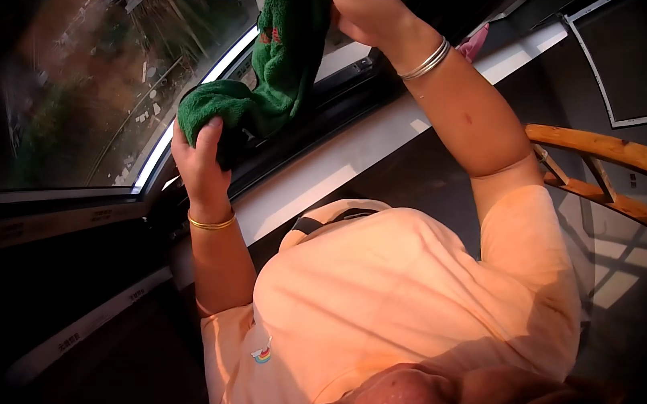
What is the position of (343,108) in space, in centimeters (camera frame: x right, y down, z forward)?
(3.9, -18.0, 45.1)

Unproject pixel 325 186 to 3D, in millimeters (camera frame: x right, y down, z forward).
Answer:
(4, -33, 510)

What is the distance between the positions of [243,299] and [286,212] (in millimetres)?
228

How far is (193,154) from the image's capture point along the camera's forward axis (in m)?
0.22

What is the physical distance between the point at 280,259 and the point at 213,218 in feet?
0.32

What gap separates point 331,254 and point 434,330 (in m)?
0.14

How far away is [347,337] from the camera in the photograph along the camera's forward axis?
190 mm

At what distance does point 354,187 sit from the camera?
2.36 m

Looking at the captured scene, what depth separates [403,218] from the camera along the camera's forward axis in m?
0.27

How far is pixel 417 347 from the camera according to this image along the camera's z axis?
0.16 metres

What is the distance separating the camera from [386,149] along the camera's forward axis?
0.52 m

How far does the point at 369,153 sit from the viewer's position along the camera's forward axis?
1.684 feet

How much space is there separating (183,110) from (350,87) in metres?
0.32

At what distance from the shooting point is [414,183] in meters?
2.29

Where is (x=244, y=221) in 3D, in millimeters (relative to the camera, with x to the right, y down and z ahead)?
(-165, 41, 497)

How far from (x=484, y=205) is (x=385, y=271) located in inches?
5.94

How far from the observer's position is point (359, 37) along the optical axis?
0.21 metres

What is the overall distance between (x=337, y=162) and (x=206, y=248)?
317 mm
